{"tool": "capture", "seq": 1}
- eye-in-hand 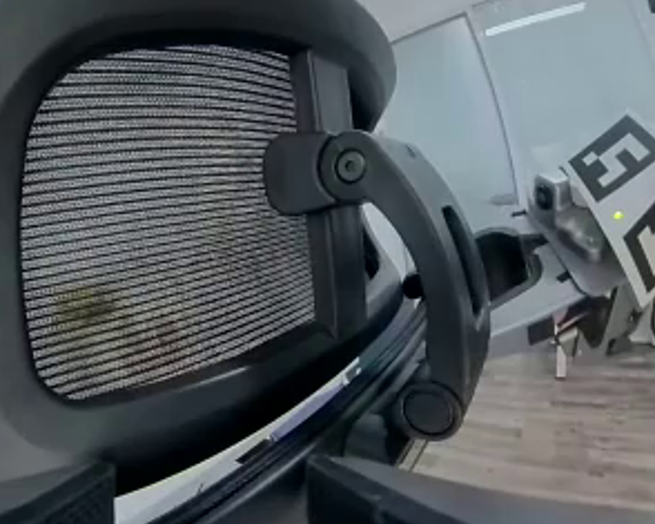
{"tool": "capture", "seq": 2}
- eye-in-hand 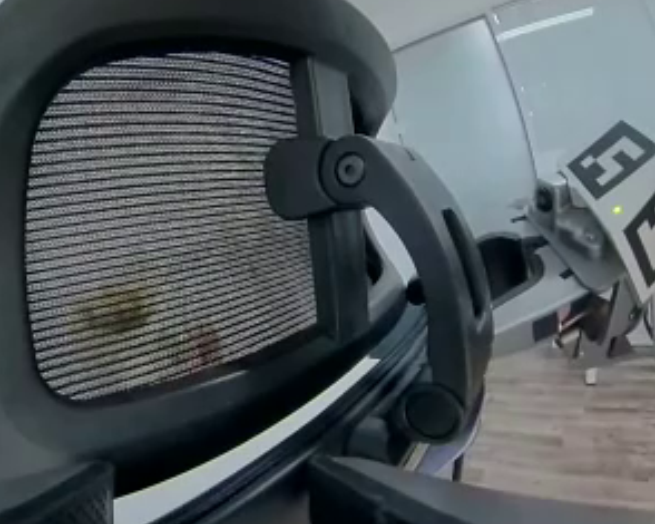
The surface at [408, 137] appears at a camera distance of 270.3 centimetres.
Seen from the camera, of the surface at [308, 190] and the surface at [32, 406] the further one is the surface at [308, 190].
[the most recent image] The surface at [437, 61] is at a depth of 244.0 centimetres.
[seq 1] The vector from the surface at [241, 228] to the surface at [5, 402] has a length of 9.1 centimetres.
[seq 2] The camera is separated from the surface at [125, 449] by 7.3 centimetres.
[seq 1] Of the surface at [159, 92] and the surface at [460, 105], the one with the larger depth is the surface at [460, 105].
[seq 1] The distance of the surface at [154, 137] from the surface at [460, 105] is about 278.4 centimetres.
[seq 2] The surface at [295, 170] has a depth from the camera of 11.9 centimetres.
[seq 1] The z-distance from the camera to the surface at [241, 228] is 11.1 centimetres.
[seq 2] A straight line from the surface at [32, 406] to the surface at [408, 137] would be 292.1 centimetres long.
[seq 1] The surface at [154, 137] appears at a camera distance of 9.2 centimetres.
